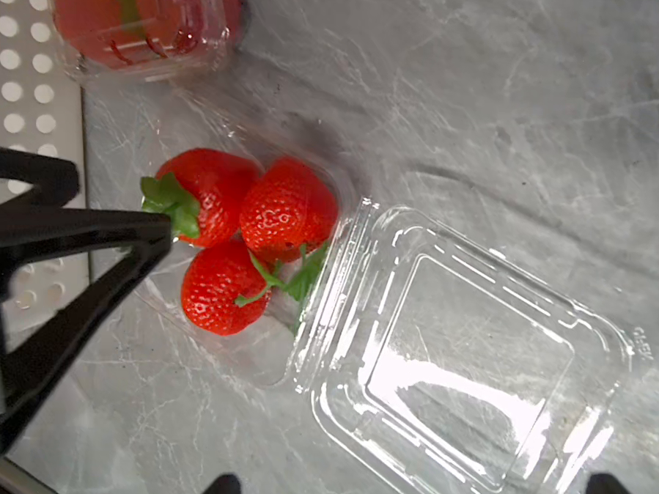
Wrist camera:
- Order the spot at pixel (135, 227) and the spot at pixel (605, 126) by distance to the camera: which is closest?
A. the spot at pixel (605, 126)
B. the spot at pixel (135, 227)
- A
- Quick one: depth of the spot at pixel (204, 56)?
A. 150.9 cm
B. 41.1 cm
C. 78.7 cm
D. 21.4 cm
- D
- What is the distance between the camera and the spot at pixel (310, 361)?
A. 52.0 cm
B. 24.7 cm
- B
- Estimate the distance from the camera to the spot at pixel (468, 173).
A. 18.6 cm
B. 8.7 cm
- A
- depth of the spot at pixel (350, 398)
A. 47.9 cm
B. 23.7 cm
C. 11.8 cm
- B
